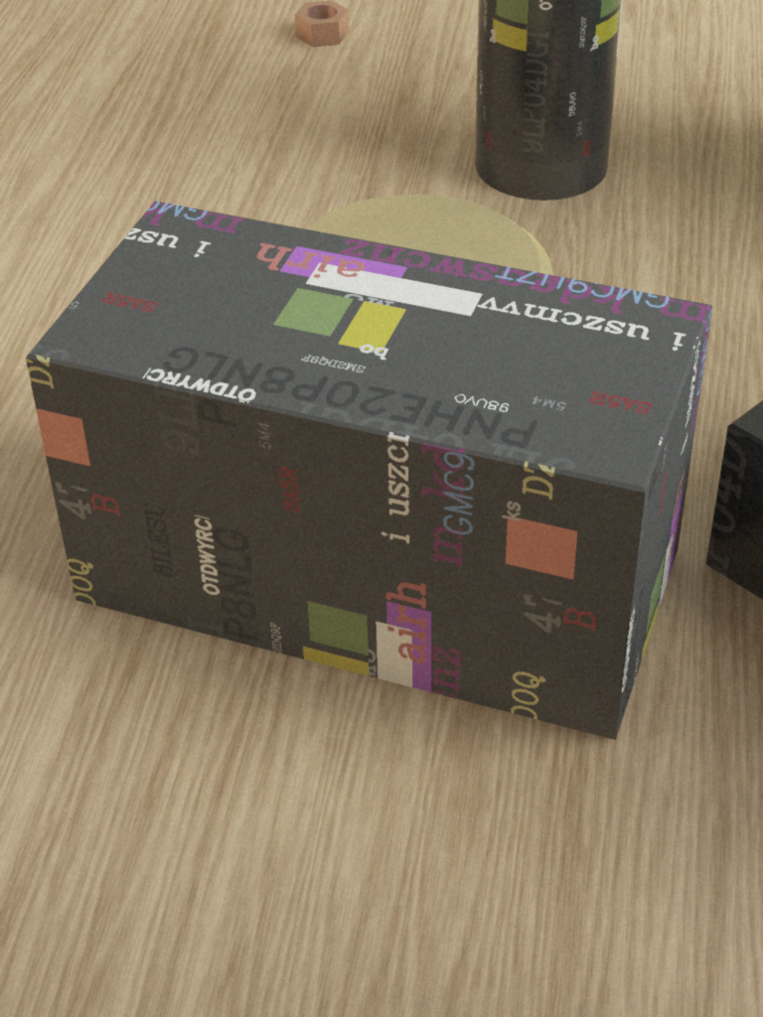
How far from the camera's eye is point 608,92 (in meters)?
0.579

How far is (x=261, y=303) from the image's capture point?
41.0cm

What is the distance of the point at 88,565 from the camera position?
441 mm

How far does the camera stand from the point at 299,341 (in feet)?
1.307

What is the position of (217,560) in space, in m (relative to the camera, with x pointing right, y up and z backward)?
(-0.041, -0.013, -0.422)

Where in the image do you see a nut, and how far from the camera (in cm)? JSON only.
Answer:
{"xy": [322, 23], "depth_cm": 67.5}

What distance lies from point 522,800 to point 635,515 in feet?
0.268

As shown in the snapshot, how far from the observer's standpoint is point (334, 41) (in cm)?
68.1

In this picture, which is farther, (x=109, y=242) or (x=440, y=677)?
(x=109, y=242)

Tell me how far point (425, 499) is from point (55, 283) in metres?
0.229

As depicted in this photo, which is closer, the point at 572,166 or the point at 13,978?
the point at 13,978

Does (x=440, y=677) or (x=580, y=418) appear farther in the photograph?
(x=440, y=677)

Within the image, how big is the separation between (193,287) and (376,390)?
62 millimetres

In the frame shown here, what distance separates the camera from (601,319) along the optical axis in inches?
15.84

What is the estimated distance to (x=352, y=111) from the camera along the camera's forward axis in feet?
2.110

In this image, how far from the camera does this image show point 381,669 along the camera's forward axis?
1.404 feet

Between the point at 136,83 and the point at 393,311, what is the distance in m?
0.300

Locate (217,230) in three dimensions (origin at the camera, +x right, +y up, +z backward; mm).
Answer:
(-43, 72, -433)
